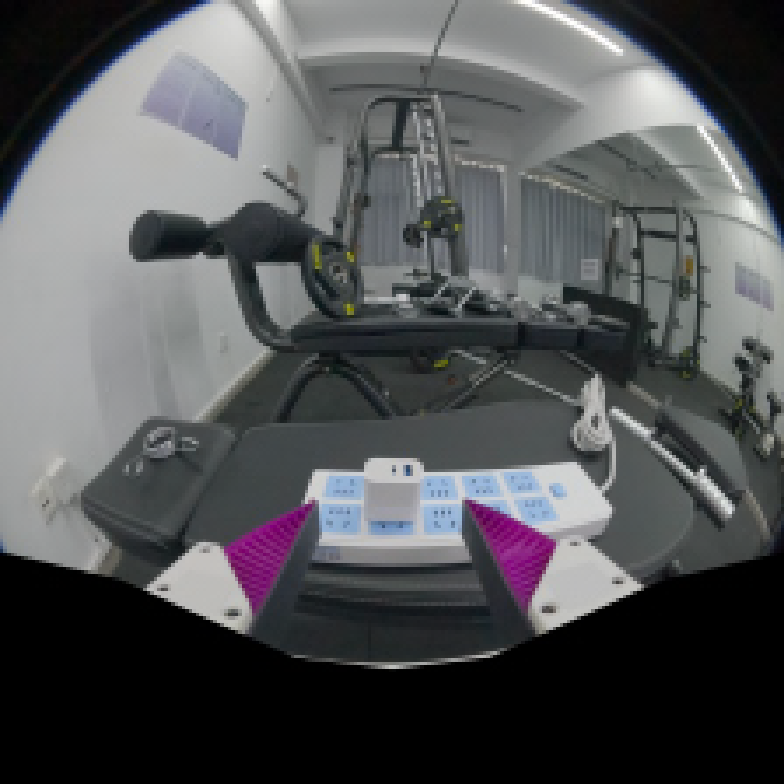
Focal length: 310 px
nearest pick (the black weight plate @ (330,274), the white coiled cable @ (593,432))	The white coiled cable
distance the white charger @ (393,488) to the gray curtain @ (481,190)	4976 millimeters
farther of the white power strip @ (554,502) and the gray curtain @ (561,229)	The gray curtain
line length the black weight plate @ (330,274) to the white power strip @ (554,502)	760 millimeters
